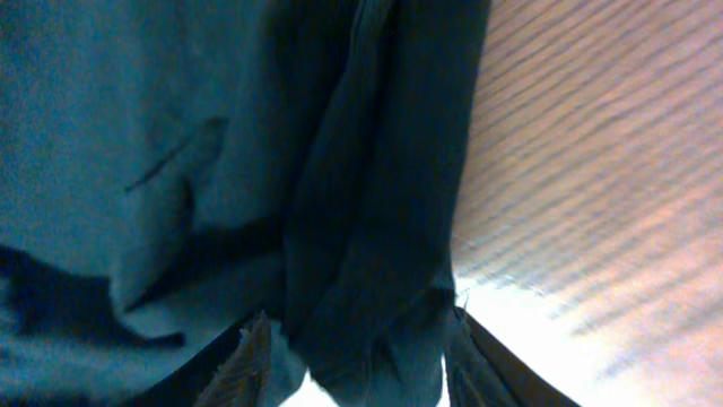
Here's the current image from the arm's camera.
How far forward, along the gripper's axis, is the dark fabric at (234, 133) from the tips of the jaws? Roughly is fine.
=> about 5 cm
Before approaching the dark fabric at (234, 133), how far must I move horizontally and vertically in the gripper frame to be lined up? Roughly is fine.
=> left 4 cm, up 4 cm
